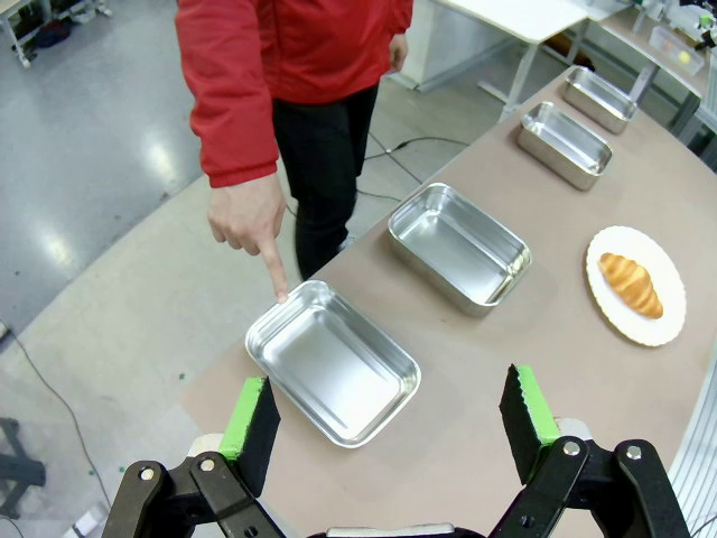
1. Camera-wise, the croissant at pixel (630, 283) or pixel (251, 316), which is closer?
the croissant at pixel (630, 283)
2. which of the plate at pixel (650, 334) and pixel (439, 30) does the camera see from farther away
pixel (439, 30)
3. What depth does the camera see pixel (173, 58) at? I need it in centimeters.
227 cm
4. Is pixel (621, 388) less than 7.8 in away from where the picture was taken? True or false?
false
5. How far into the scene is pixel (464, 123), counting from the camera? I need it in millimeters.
2028 mm
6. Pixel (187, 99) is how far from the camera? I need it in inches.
81 in
